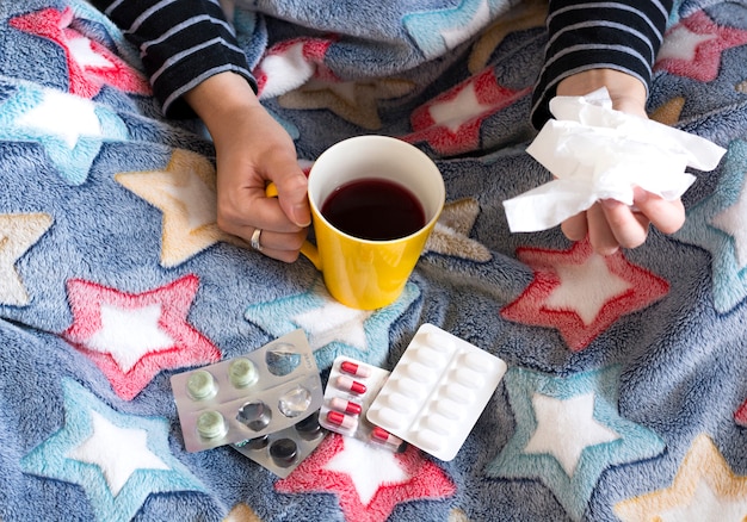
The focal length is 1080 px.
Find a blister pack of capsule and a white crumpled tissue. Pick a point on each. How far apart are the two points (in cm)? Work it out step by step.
Blister pack of capsule: pixel (248, 393), depth ≈ 68.6 cm
White crumpled tissue: pixel (604, 160), depth ≈ 59.1 cm
Offset across the image ≈ 24.8 cm
Depth offset = 68.6 - 59.1 = 9.5 cm
Distance = √(offset across the image² + depth offset²) = √(24.8² + 9.5²) = 26.6 cm
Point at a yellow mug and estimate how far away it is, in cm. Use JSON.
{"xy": [370, 256], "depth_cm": 64.9}
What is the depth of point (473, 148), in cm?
76.9
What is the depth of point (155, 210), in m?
0.70
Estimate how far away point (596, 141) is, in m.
0.60
